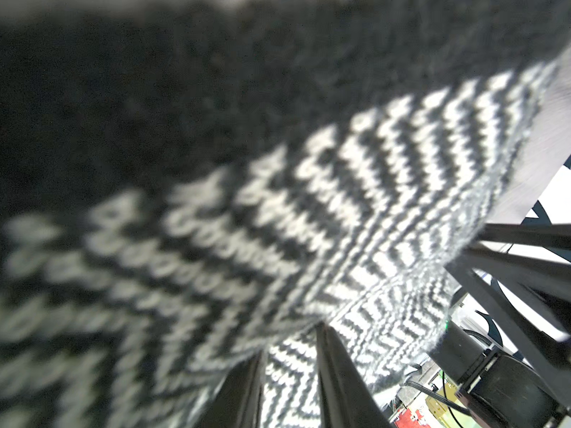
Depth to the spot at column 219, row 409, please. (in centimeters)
About 5.9cm.

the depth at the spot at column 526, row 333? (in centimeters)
Roughly 12.4cm.

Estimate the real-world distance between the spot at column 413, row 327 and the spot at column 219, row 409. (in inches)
I'd say 5.4in.

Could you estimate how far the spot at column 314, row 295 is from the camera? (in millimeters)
83mm, roughly.

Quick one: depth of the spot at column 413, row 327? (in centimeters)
Looks like 15.4cm.

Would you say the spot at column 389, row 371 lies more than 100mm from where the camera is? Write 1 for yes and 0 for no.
1

